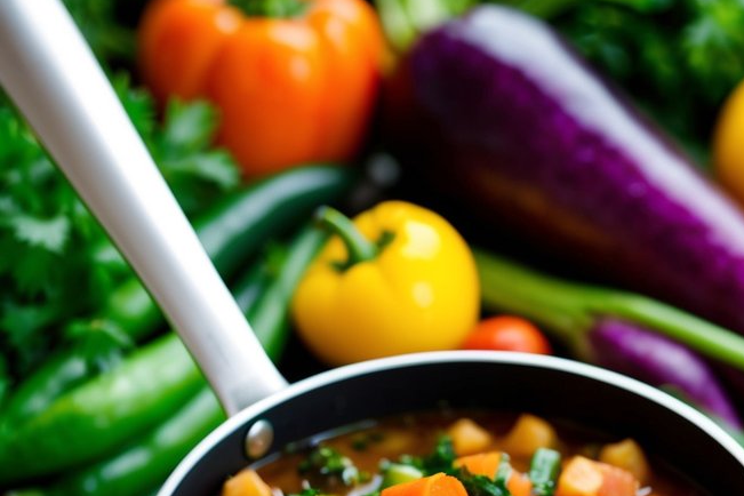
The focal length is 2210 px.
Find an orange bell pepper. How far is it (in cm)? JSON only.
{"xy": [269, 46], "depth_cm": 75.0}
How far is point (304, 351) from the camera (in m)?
0.72
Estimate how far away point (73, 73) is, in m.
0.55
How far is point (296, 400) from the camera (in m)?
0.58
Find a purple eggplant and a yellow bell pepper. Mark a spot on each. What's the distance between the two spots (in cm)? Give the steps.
Purple eggplant: at (612, 189), depth ≈ 71.0 cm
Yellow bell pepper: at (386, 287), depth ≈ 68.6 cm
Gap across the image ≈ 7.9 cm
Depth gap = 71.0 - 68.6 = 2.4 cm
Distance = √(gap across the image² + depth gap²) = √(7.9² + 2.4²) = 8.3 cm
